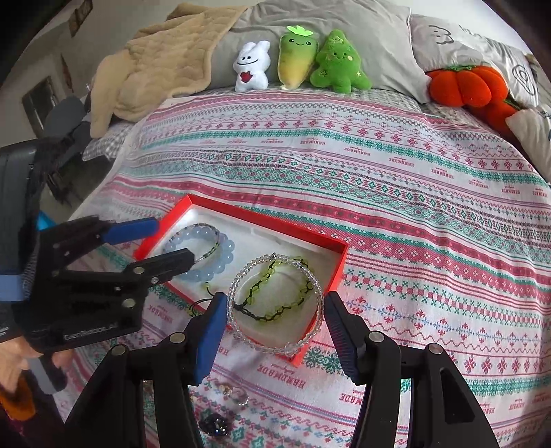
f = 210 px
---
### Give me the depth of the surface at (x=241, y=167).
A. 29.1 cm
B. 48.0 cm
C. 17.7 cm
A.

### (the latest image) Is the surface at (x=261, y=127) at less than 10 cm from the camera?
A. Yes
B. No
B.

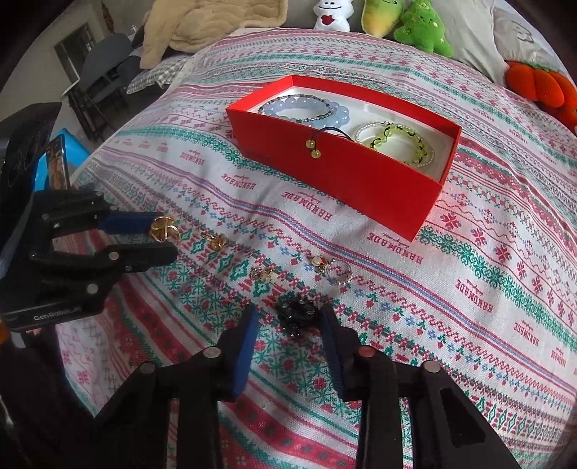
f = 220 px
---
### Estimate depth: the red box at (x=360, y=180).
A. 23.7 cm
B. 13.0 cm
B.

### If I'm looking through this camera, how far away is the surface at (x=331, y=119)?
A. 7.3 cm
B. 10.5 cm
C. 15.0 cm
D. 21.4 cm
C.

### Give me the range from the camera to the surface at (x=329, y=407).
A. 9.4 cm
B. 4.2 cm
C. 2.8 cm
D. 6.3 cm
A.

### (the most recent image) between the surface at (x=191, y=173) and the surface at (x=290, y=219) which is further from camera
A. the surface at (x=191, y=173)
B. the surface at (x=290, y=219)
A.

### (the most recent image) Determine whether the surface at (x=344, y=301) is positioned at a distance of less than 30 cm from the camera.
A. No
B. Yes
B.

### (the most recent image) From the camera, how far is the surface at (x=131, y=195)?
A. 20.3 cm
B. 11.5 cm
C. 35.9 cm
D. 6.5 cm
A.

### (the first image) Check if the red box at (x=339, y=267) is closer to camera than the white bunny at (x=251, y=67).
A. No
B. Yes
B.

